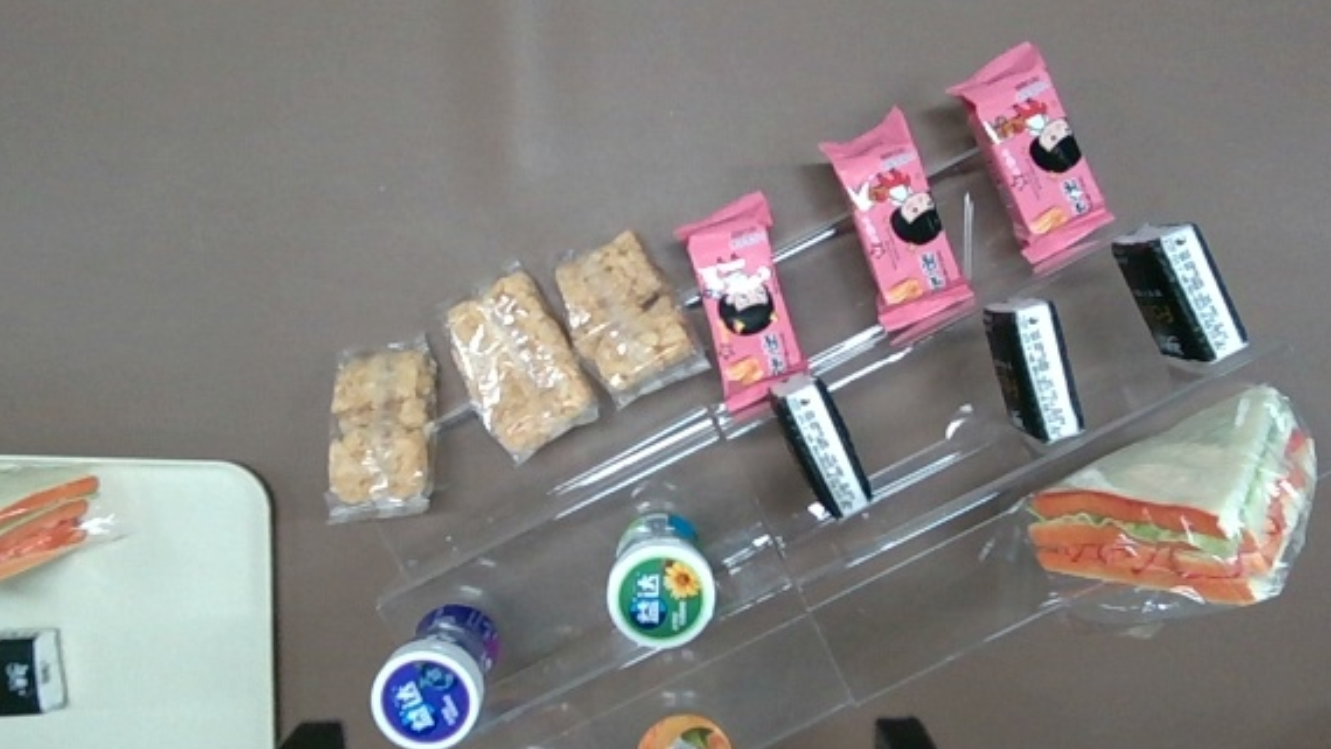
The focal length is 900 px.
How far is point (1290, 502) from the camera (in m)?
0.41
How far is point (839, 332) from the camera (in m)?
0.61
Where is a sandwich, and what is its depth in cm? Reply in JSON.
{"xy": [1196, 509], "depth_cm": 37.6}
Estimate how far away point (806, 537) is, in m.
0.62
